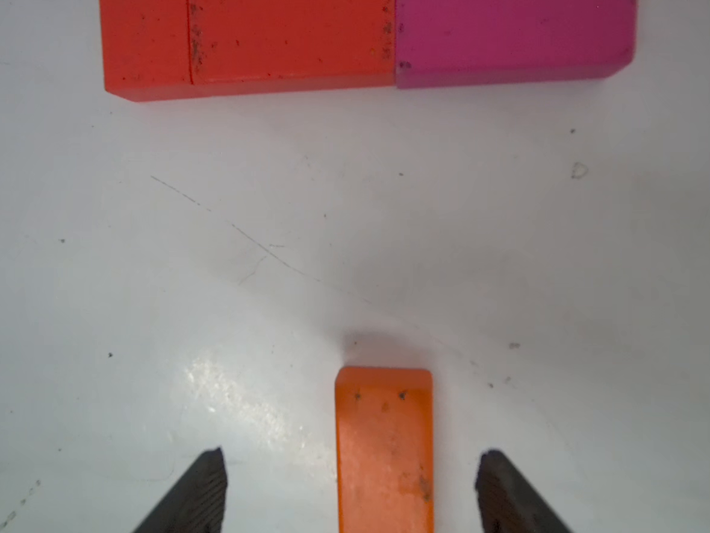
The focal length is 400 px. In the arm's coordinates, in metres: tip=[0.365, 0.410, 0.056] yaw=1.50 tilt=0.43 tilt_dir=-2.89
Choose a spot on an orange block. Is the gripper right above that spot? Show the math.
Orange block: pixel (384, 478)
Where the gripper would land: (362, 429)
Gap right in the picture ~ 0.007 m
Gap up in the picture ~ -0.013 m
Picture right, in the arm's axes = (cos(yaw), sin(yaw)) = (cos(1.50), sin(1.50)) = (0.071, 0.997)
Picture up, in the arm's axes = (-sin(yaw), cos(yaw)) = (-0.997, 0.071)
Move = gap right * picture right + gap up * picture up = 0.007 * (0.071, 0.997) + (-0.013) * (-0.997, 0.071) = (0.013, 0.006) m
New position = tip + move = (0.365, 0.410) + (0.013, 0.006) = (0.378, 0.416) m
Distance to move = sqrt(0.013**2 + 0.006**2) = 0.014 m
Lined up (within 0.02 m)? 0.014 < 0.02, so yes
